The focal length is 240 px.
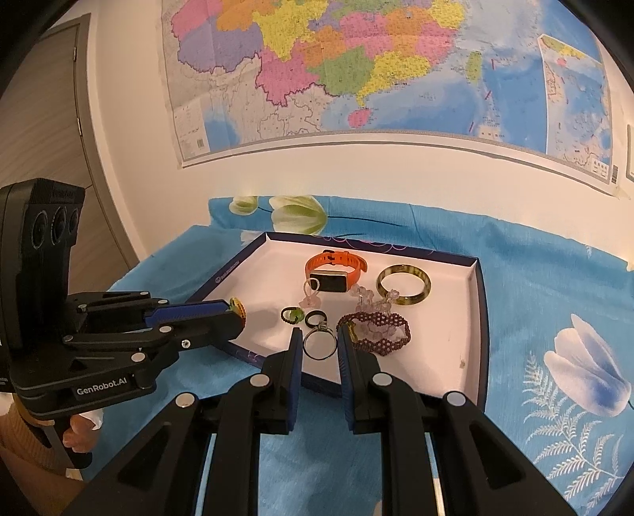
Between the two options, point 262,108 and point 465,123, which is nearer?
point 465,123

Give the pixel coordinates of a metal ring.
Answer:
(319,346)

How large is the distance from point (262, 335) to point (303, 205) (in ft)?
0.85

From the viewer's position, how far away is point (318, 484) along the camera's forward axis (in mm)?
120

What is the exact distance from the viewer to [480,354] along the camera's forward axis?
16.0 centimetres

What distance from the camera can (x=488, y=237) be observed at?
0.28 metres

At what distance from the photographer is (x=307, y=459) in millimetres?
137

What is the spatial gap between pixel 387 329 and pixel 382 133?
270 millimetres

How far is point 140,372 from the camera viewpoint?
0.260ft

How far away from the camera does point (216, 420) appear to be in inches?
2.51

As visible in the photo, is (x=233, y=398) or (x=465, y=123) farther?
(x=465, y=123)

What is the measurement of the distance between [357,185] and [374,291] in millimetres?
192

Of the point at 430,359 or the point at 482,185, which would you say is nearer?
the point at 430,359

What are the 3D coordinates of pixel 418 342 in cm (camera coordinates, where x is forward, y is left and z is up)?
(20.3, -9.1, -6.2)

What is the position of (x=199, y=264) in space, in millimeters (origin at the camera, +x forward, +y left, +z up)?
(372, 199, 16)

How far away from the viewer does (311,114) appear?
0.33 metres

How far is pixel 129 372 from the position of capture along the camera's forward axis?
2.92 inches

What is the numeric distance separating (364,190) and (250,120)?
0.26 meters
